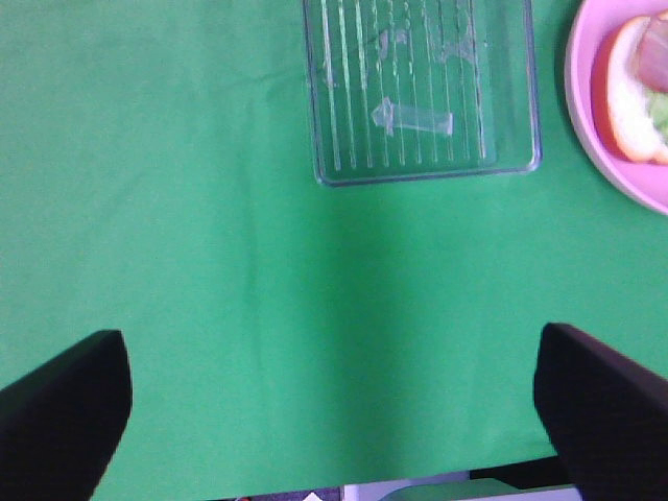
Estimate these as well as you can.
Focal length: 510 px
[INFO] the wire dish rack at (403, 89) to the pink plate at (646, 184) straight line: 17.2 centimetres
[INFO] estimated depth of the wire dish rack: 34.9 centimetres
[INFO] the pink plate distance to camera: 34.3 centimetres
